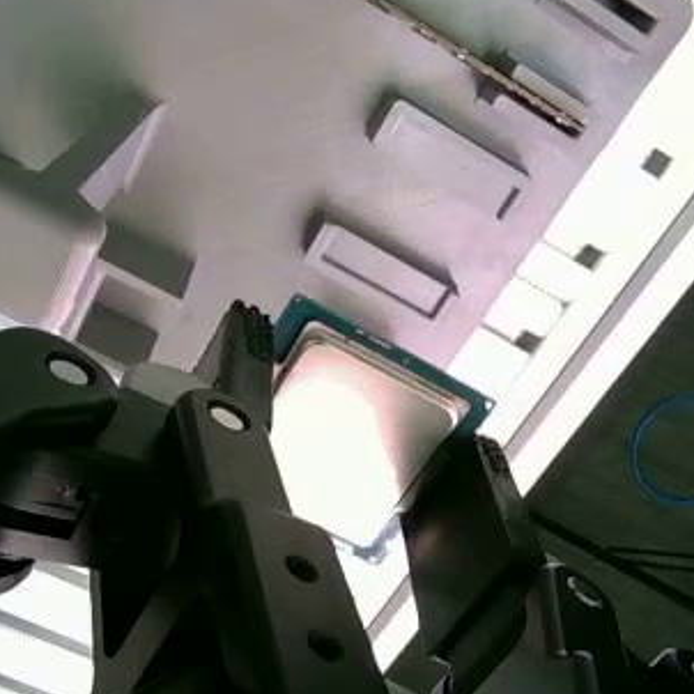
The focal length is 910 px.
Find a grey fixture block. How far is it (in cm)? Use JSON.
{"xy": [423, 143], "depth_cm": 31.0}
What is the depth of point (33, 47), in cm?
30.7
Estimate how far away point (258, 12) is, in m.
0.299
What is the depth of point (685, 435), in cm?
133.4
